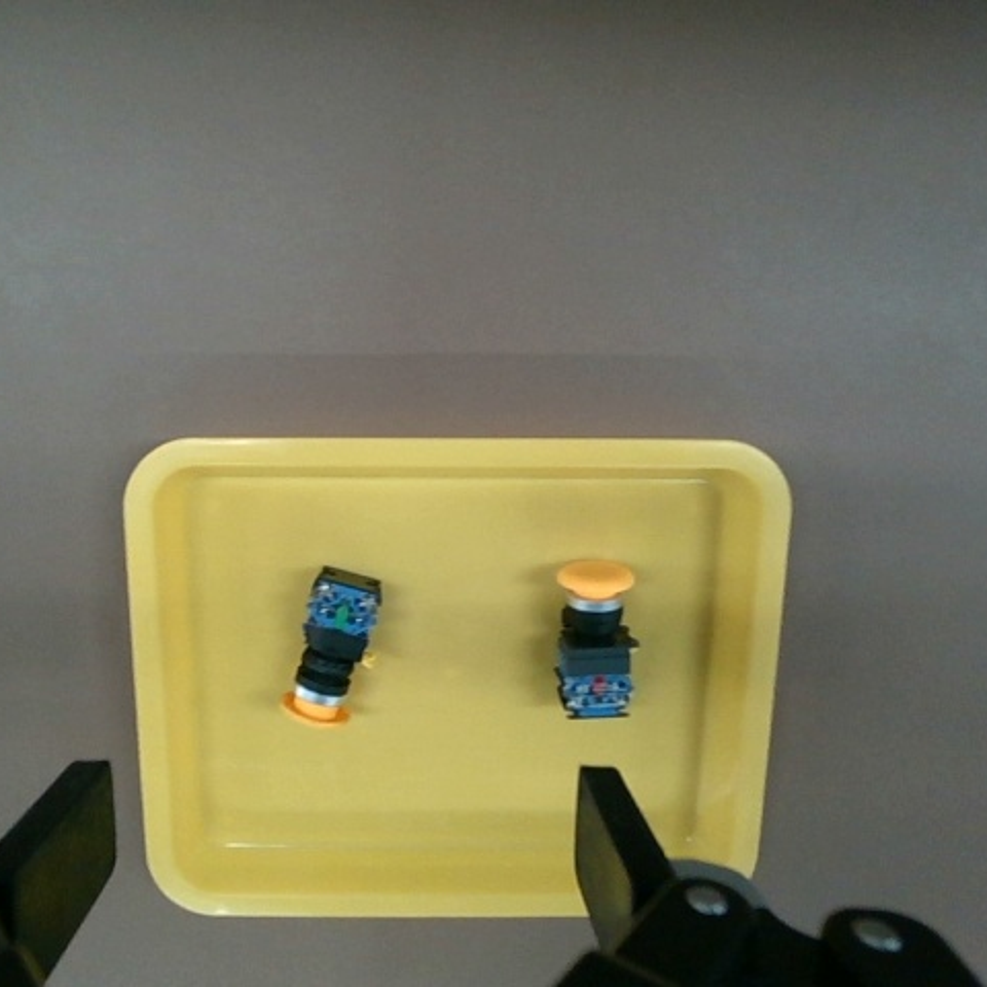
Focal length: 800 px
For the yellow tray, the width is 33 cm.
